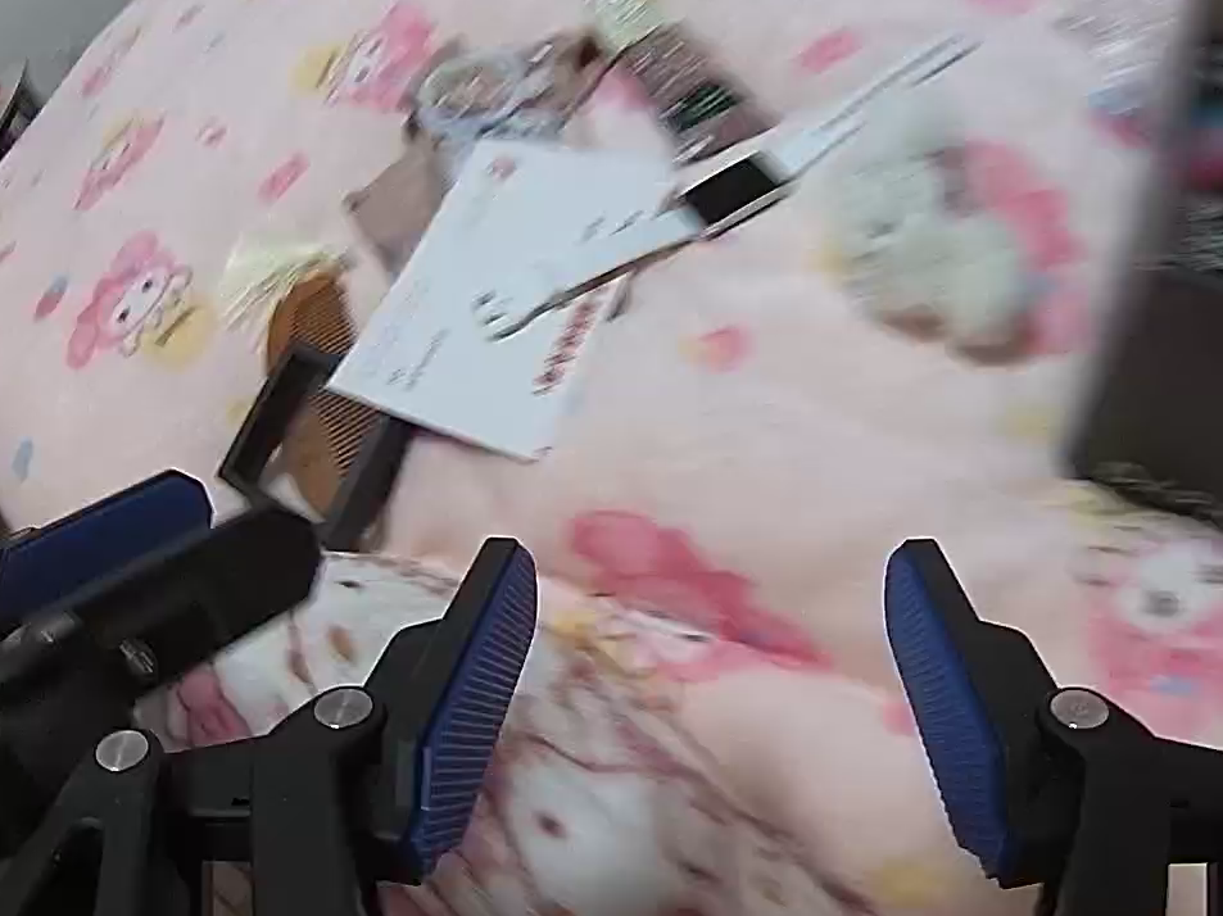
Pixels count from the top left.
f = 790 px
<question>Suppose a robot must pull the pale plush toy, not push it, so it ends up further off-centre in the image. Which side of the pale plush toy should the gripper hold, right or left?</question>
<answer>right</answer>
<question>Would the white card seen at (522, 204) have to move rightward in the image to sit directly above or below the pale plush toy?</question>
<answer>yes</answer>
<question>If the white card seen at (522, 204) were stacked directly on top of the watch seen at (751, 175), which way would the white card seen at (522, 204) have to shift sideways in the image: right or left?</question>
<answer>right</answer>
